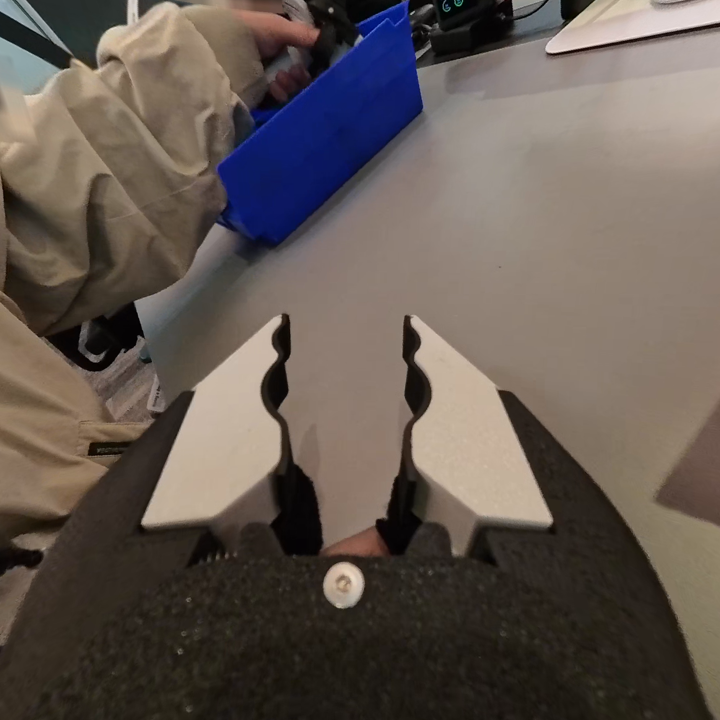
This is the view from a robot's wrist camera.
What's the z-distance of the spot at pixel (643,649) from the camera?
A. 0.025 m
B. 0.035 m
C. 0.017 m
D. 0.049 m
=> D.
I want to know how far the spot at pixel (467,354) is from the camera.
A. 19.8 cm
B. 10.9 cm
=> A.
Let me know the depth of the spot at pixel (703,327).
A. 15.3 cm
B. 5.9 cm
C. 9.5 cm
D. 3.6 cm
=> A.
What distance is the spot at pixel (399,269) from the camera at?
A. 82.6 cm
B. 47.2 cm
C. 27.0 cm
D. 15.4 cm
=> C.
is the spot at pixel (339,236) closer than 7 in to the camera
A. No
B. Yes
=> A.
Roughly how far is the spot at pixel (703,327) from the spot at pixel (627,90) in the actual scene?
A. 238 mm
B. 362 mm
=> A.
